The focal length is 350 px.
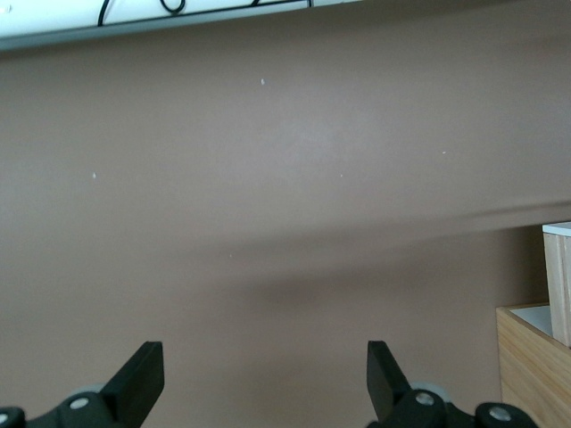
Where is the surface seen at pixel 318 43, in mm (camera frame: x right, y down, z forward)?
(47, -270, 531)

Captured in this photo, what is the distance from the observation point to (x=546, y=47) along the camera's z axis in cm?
51.8

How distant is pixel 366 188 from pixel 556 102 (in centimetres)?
31.6

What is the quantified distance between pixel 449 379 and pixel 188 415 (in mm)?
462

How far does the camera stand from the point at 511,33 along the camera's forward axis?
518 mm

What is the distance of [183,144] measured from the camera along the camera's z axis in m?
0.56

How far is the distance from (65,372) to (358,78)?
716 millimetres

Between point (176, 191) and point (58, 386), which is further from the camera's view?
point (58, 386)

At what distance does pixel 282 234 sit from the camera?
1.869 ft

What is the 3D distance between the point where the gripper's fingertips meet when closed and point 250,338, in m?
0.46

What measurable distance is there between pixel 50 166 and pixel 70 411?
23.49 inches

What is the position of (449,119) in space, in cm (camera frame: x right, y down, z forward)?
(25.2, -15.3, 53.7)

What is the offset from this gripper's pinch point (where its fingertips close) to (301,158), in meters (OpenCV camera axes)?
(0.031, -0.158, 0.390)

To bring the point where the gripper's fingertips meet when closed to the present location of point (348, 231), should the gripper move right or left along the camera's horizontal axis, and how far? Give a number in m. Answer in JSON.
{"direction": "right", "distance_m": 0.108}

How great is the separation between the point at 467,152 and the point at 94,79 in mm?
607

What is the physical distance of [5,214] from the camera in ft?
1.93

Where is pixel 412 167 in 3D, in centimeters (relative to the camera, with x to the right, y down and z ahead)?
(19.8, -8.1, 54.9)

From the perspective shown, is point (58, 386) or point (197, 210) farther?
point (58, 386)

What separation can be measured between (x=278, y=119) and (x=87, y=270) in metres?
0.41

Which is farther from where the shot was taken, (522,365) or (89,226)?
(89,226)

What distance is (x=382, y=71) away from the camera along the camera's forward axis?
534 mm

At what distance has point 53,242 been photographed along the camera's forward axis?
589 mm

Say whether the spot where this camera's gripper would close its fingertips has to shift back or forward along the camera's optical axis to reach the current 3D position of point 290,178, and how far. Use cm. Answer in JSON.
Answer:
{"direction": "forward", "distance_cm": 39.4}

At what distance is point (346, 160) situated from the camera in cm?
55.2

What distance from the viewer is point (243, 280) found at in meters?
0.58
